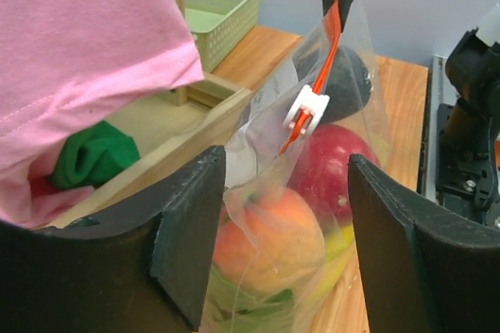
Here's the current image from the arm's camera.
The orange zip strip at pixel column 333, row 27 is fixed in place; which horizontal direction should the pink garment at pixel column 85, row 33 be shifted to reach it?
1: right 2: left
1: right
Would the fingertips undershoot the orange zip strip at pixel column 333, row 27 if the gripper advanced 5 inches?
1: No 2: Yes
1: No
